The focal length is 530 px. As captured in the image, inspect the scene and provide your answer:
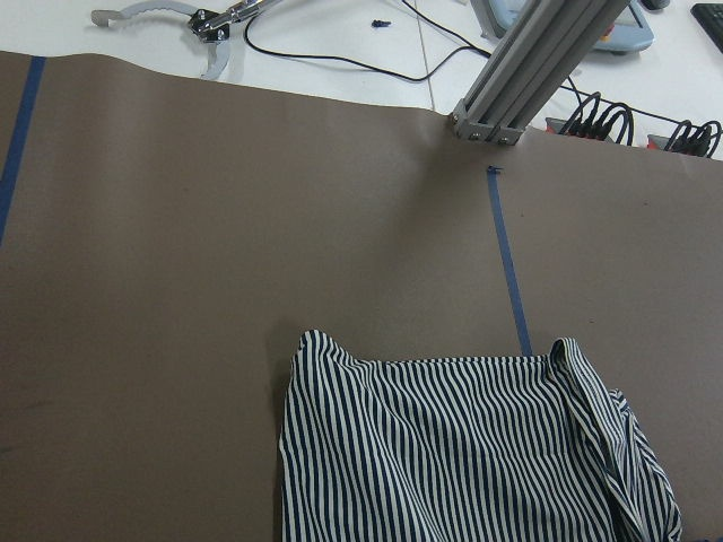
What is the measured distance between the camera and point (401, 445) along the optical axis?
1.212 feet

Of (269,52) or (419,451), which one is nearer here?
(419,451)

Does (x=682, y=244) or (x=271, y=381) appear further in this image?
(x=682, y=244)

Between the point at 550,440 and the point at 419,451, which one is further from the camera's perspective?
the point at 550,440

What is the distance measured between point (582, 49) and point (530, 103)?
0.215 feet

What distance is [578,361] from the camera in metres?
0.43

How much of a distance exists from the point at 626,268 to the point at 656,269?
0.04m

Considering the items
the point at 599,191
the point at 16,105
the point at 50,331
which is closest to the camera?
the point at 50,331

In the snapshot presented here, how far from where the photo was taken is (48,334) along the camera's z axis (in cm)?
33.8

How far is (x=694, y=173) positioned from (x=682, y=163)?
0.058 ft

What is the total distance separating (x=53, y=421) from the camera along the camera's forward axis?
1.043ft

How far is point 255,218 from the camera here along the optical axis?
0.42 metres

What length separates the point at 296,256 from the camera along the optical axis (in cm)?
41.4

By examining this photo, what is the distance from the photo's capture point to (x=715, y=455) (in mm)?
448

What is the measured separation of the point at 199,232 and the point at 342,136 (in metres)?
0.16

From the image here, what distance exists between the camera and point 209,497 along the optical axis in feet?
1.07

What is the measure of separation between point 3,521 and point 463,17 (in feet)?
2.63

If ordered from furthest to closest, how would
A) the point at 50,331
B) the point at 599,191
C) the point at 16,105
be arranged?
the point at 599,191 > the point at 16,105 > the point at 50,331

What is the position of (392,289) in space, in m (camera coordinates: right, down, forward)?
(0.025, 0.013, 0.427)

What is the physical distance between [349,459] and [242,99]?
1.030ft

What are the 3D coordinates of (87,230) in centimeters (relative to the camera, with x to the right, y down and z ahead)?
(-19.6, -3.1, 37.4)

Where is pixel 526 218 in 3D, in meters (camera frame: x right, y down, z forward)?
(0.157, -0.053, 0.500)

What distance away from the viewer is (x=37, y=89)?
0.41m
